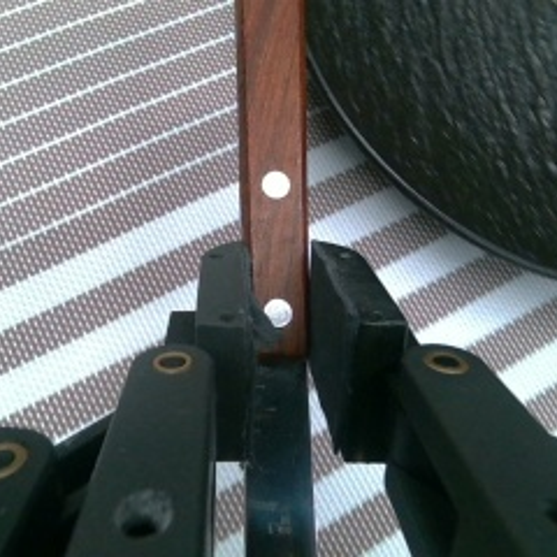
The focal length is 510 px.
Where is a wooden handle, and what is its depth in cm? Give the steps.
Location: (284, 114)
Edges: (240, 179), (305, 177)
Apparent size = √((305 − 240)² + (179 − 177)²) = 65 px
True size ≈ 1.3 cm
Distance from the camera = focal length × true size / apparent size = 510 × 1.3 / 65 = 10.2 cm
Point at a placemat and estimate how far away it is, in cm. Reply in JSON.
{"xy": [33, 114], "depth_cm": 16.0}
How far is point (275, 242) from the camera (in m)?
0.099
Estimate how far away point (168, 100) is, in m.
0.166
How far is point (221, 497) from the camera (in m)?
0.128
